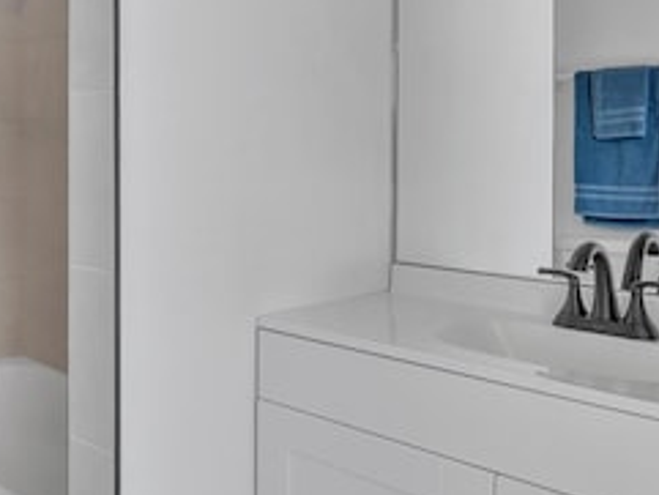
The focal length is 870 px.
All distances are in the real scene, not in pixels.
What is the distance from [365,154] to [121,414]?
834 millimetres

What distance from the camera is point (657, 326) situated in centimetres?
183

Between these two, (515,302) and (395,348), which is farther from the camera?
(515,302)

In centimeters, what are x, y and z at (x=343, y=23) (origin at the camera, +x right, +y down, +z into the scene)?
(3, -49, 192)

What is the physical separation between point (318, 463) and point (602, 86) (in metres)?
0.95

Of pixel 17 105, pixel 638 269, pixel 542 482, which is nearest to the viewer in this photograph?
pixel 542 482

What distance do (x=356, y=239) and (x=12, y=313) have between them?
155 cm

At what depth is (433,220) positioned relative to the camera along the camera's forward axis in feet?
6.85

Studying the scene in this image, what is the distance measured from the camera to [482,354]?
1.58 m

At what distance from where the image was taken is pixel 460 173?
205cm

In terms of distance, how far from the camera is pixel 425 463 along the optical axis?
60.3 inches

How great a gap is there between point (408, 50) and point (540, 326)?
26.6 inches

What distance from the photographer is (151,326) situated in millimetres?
1550

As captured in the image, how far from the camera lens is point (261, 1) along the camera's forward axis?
1.70 metres

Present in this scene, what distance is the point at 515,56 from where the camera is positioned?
198 cm

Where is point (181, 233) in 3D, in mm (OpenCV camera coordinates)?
(-269, -24, 1577)

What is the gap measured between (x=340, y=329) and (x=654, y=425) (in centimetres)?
53

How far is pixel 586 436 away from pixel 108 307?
76 cm

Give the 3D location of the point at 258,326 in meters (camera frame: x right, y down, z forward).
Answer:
(-0.14, 0.15, 1.74)

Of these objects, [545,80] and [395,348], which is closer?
[395,348]

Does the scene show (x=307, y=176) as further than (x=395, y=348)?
Yes

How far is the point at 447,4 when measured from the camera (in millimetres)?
2027

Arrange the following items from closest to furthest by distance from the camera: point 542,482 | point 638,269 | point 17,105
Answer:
point 542,482, point 638,269, point 17,105
